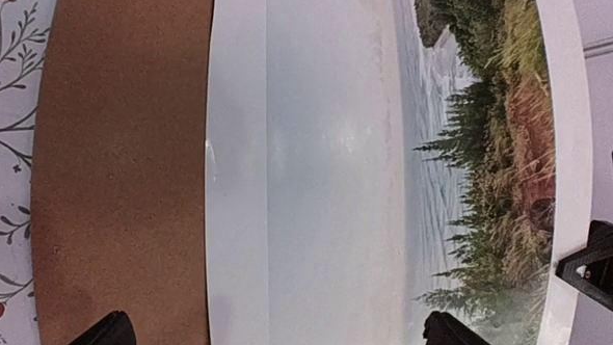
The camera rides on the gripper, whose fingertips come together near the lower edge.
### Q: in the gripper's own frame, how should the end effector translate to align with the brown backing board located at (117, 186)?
Shift 8.3 centimeters to the left and 0.1 centimeters up.

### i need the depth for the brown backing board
The brown backing board sits about 17.0 centimeters away.

